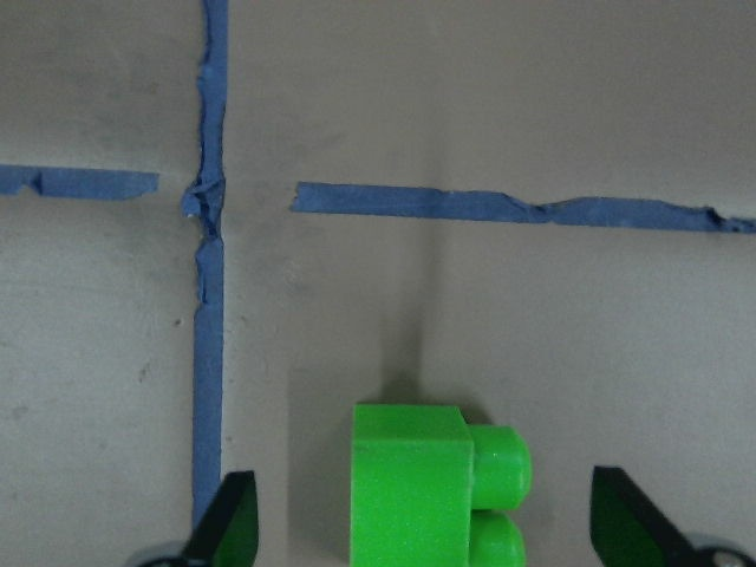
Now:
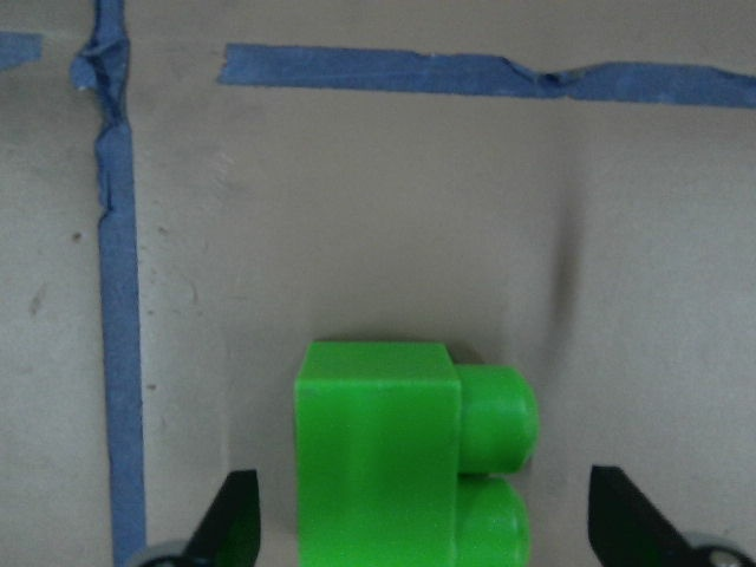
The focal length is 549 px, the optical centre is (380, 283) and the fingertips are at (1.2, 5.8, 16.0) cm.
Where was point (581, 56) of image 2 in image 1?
[562, 192]
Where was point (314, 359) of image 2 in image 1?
[361, 421]
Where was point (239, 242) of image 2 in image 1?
[302, 328]
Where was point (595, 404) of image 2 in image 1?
[576, 454]
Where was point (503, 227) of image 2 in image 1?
[504, 317]
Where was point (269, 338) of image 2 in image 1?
[323, 401]
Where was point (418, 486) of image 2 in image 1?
[440, 520]
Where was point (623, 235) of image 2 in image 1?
[595, 324]
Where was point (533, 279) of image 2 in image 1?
[527, 357]
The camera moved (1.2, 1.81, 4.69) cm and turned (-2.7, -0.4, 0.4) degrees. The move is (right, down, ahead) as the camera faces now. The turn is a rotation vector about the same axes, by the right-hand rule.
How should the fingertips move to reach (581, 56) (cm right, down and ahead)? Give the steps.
Match in image 1: (562, 192)
Lens distortion: small
Without the rotation = (562, 192) rotated by (2.7, 0.4, -0.4) degrees = (567, 164)
Shift in y = 164 − 56 = 108 px
Pixels from centre = 164 − 283 = -119 px
Depth = (focal length × move down − pixels from centre × move ahead) / shift = (549 × 1.81 − (-119) × 4.69) / 108 = (993.69 − (-558.11)) / 108 = 1551.8 / 108 = 14.4 cm
Right of the camera = (x − centre x) × depth / focal length = (581 − 380) × 14.4 / 549 = 5.3 cm
Down from the camera = (y − centre y) × depth / focal length = (56 − 283) × 14.4 / 549 = -6.0 cm
From the fingertips = (right, down, depth) − fingertips = (5.3, -6.0, 14.4) − (1.2, 5.8, 16.0) = (4.1, -11.8, -1.6) cm
Between the fingers? no
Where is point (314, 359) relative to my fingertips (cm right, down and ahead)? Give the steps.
Match in image 1: (361, 421)
Lens distortion: small
Without the rotation = (361, 421) rotated by (2.7, 0.4, -0.4) degrees = (366, 394)
Shift in x = 366 − 314 = 52 px
Pixels from centre = 366 − 380 = -14 px
Depth = (focal length × move right − pixels from centre × move ahead) / shift = (549 × 1.2 − (-14) × 4.69) / 52 = (658.8 − (-65.66)) / 52 = 724.46 / 52 = 13.9 cm
Right of the camera = (x − centre x) × depth / focal length = (314 − 380) × 13.9 / 549 = -1.7 cm
Down from the camera = (y − centre y) × depth / focal length = (359 − 283) × 13.9 / 549 = 1.9 cm
From the fingertips = (right, down, depth) − fingertips = (-1.7, 1.9, 13.9) − (1.2, 5.8, 16.0) = (-2.9, -3.9, -2.1) cm
Between the fingers? no
